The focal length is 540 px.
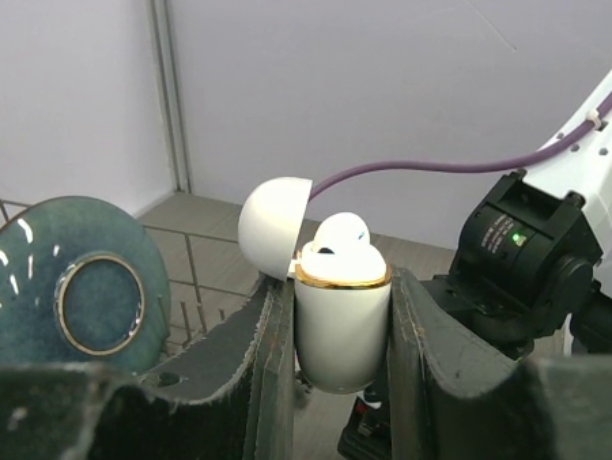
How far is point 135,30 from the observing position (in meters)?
0.896

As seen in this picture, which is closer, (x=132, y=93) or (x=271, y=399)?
(x=271, y=399)

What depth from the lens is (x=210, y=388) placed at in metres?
0.068

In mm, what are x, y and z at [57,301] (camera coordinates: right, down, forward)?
(-209, 60, 473)

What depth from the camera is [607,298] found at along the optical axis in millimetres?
471

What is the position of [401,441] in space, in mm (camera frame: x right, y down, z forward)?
(18, 39, 97)

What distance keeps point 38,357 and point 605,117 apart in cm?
47.1

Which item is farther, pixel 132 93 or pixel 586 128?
pixel 132 93

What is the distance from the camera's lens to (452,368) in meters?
0.076

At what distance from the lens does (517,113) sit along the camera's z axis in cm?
74.0

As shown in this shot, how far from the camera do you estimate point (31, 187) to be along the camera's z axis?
0.793m

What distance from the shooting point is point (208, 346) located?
9.1 centimetres

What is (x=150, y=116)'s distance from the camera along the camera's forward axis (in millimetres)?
972

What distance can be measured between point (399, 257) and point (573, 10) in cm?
41.8

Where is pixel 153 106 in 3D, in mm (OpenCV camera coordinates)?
(-271, -221, 974)

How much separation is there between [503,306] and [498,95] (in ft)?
1.620

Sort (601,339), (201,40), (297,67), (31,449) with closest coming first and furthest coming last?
(31,449)
(601,339)
(297,67)
(201,40)

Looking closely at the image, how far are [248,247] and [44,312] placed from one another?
39.9 centimetres

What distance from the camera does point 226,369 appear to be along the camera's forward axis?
7.9 centimetres

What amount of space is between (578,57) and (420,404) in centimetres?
74.1

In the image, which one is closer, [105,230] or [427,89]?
[105,230]

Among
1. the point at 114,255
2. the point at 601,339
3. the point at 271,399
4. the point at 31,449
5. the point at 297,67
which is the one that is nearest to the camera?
the point at 31,449

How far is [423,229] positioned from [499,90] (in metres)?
0.261
